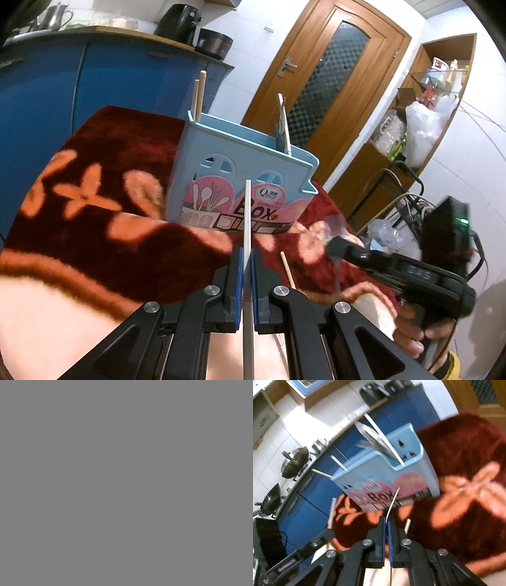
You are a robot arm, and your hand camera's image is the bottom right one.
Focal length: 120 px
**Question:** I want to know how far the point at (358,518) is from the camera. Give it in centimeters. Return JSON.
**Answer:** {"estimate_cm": 27.2}

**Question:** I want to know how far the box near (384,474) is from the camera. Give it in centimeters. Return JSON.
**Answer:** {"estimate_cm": 18.0}

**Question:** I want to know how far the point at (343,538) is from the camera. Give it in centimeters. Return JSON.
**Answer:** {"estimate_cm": 26.1}

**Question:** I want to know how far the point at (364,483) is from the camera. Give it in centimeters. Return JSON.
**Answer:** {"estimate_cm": 20.7}

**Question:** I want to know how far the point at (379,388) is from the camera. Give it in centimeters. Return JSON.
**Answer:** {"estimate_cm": 89.7}

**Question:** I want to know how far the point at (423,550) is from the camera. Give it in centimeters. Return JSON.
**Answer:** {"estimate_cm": 6.5}

